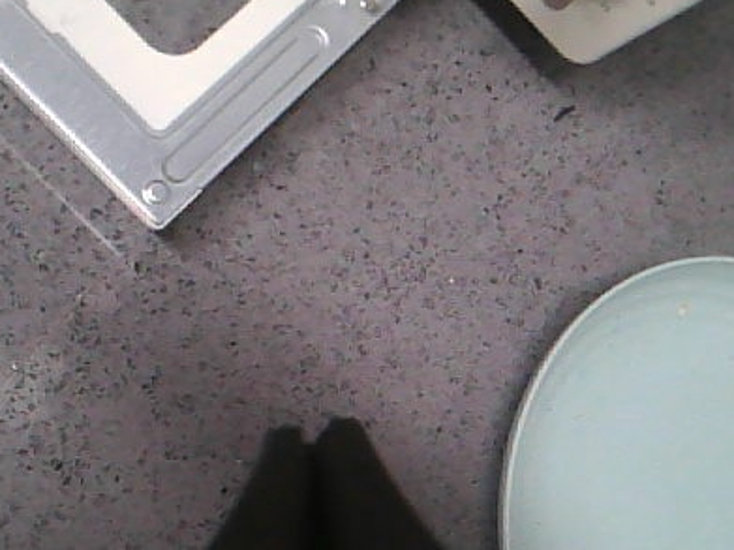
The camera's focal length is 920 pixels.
the surface at <367, 509> distance from viewpoint: 92 millimetres
the surface at <398, 196> depth value: 343 millimetres
the surface at <252, 252> vs the surface at <336, 502> closest: The surface at <336, 502>
camera range to the surface at <76, 141>: 266 millimetres
camera-to-surface at <241, 220> distance: 318 millimetres
